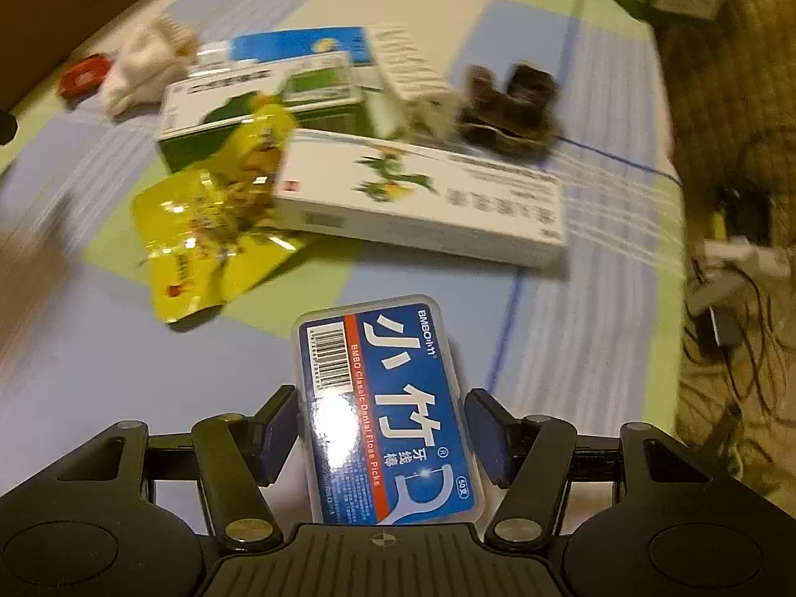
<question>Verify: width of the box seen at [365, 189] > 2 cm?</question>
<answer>yes</answer>
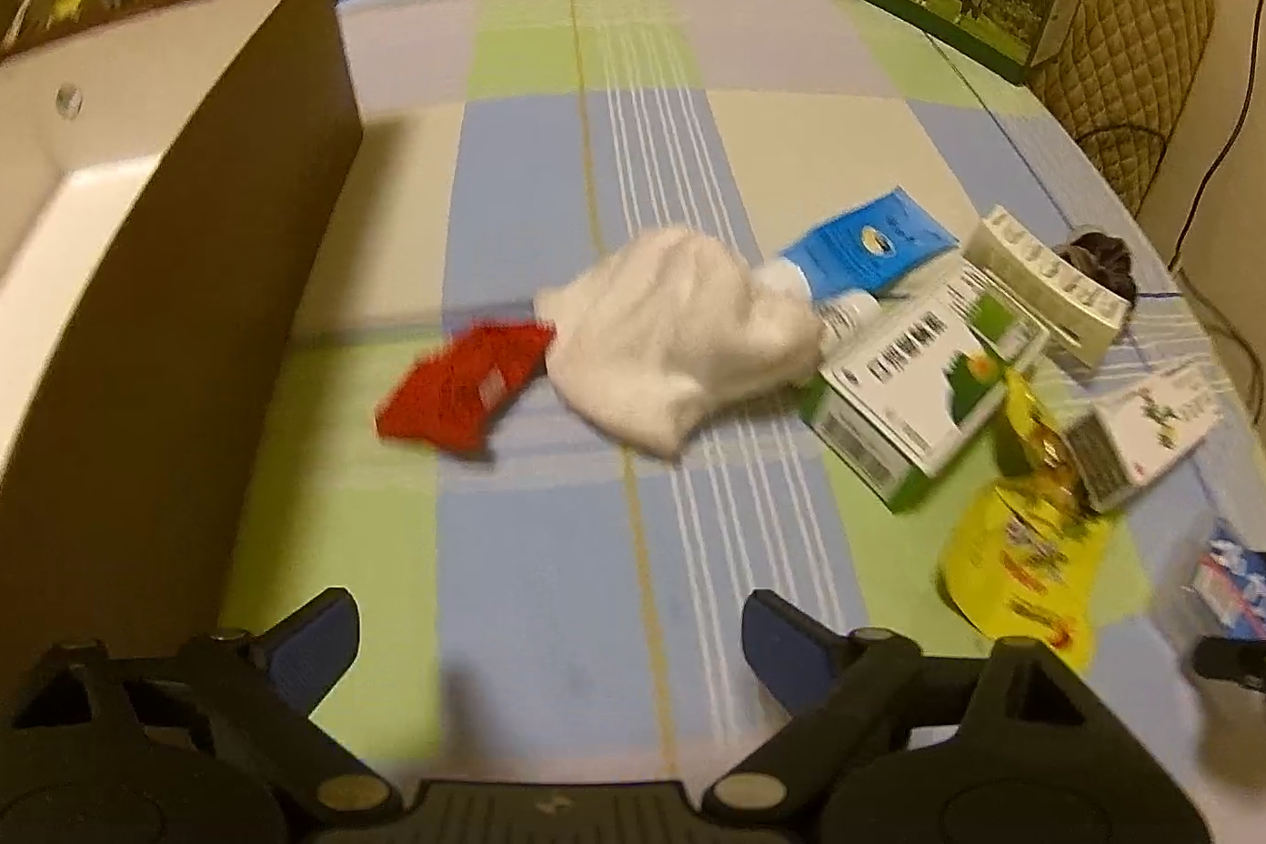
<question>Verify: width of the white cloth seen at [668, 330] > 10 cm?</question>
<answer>no</answer>
